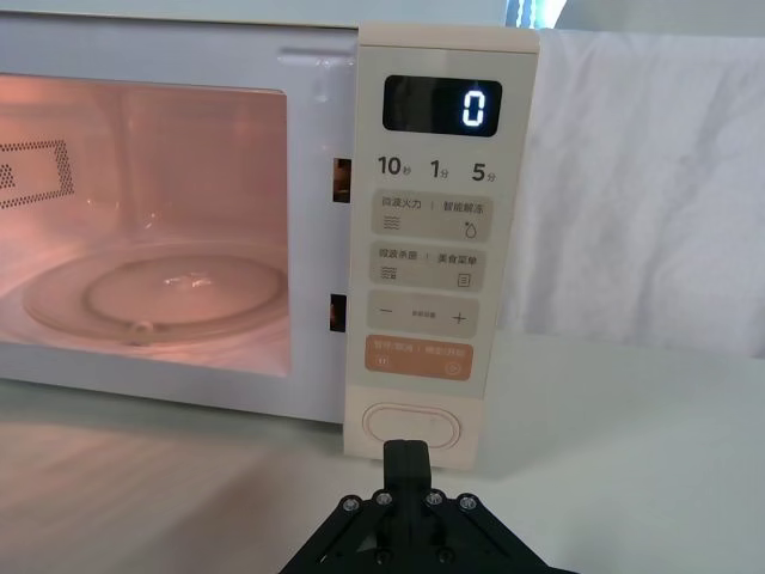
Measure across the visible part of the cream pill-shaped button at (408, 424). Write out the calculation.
Physical span ≈ 5.6 cm
Opposite edges: (364, 418), (459, 431)
Span in pixels = √((459 − 364)² + (431 − 418)²) = 96 px
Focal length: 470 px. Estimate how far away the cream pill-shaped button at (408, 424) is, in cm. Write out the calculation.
Distance from the camera = focal length × physical span / span in pixels = 470 × 5.6 / 96 = 27.4 cm
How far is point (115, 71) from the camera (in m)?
0.224
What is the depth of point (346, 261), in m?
0.245
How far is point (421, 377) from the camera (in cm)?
26.3
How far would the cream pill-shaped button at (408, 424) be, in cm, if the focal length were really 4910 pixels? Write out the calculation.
Distance from the camera = focal length × physical span / span in pixels = 4910 × 5.6 / 96 = 286.4 cm
